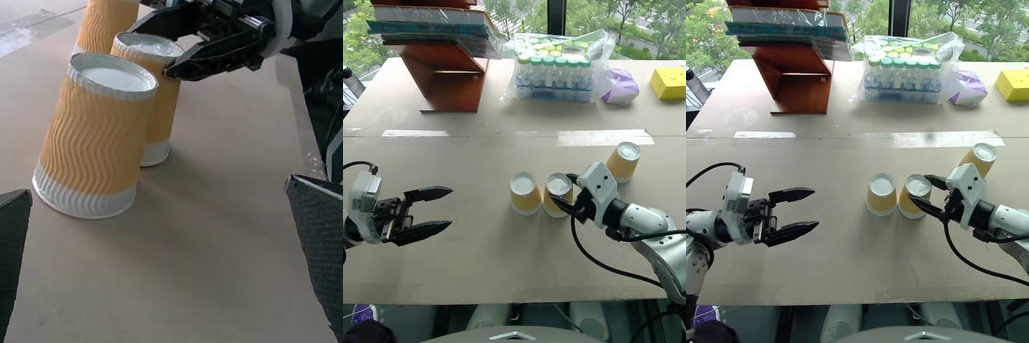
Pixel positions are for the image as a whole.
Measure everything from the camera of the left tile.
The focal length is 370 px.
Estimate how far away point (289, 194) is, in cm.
10.5
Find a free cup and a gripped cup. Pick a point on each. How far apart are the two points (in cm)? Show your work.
Free cup: pixel (98, 136), depth ≈ 20.2 cm
Gripped cup: pixel (164, 107), depth ≈ 27.0 cm
Difference across the image ≈ 5.2 cm
Depth difference = 27.0 - 20.2 = 6.8 cm
Straight-line distance = √(difference across the image² + depth difference²) = √(5.2² + 6.8²) = 8.6 cm
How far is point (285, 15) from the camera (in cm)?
28.0
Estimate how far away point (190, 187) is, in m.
0.283
